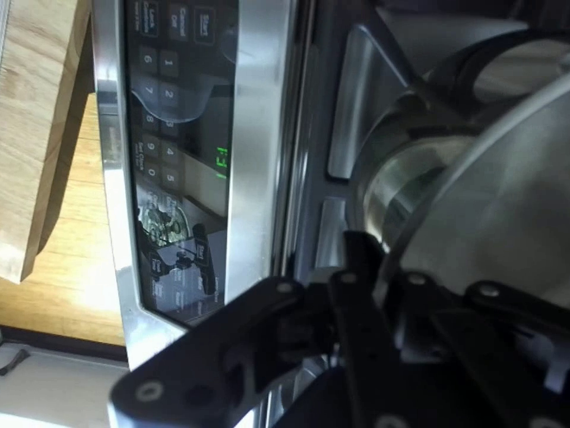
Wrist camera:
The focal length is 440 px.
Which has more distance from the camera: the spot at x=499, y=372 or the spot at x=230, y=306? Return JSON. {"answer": "spot at x=230, y=306"}
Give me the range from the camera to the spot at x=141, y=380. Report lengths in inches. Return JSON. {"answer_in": 3.4}
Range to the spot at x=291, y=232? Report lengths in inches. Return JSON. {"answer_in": 11.1}
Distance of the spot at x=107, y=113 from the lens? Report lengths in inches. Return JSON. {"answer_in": 12.0}
